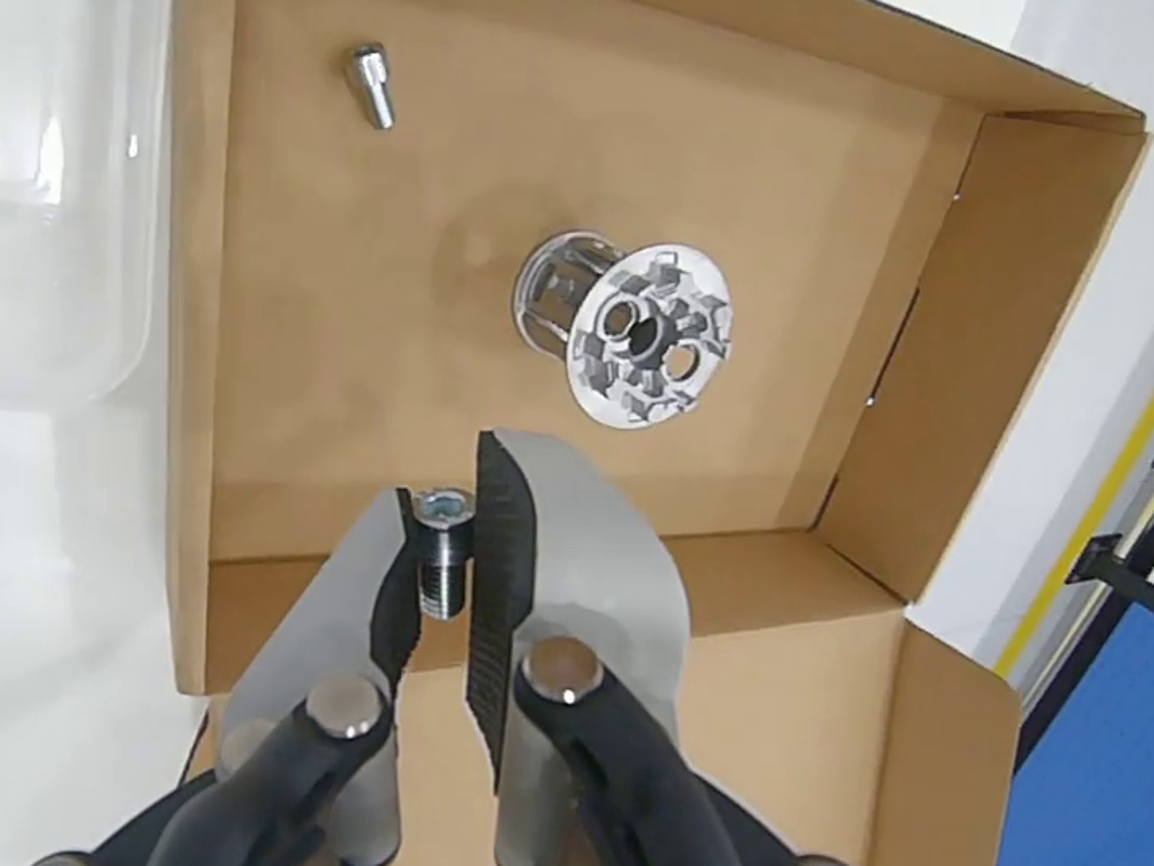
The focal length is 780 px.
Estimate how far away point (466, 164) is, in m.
0.25
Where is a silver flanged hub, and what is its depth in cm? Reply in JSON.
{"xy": [640, 329], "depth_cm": 24.4}
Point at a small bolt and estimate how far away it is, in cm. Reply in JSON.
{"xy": [366, 62], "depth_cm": 21.5}
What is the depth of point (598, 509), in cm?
10.3
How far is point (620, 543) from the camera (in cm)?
9.9
